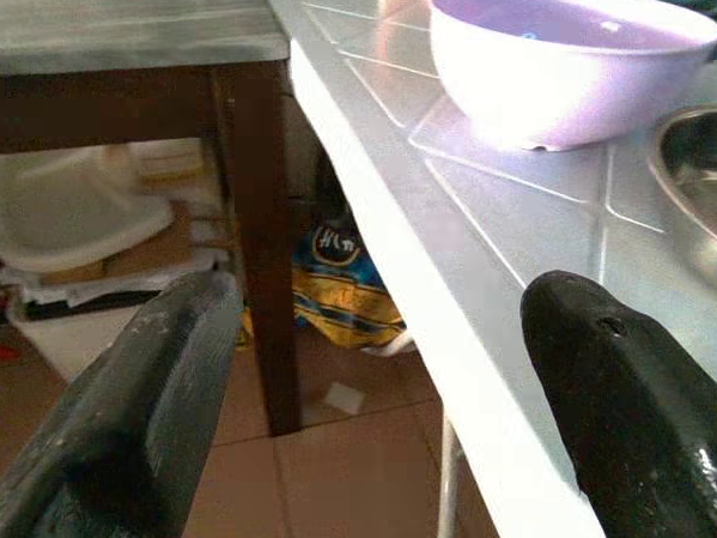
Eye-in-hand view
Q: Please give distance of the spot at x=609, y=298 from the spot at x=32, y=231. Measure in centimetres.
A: 100.3 cm
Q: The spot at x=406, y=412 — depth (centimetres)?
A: 95.5 cm
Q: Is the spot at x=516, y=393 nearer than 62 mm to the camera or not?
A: No
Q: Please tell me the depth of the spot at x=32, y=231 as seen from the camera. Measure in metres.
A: 0.864 m
